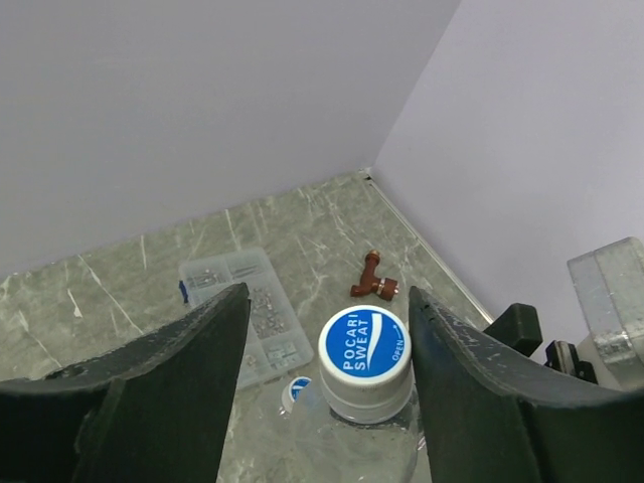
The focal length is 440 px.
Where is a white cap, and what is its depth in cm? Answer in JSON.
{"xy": [363, 342], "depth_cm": 13.7}
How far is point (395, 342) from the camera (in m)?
0.14
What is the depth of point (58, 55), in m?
0.42
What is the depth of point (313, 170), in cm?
86.5
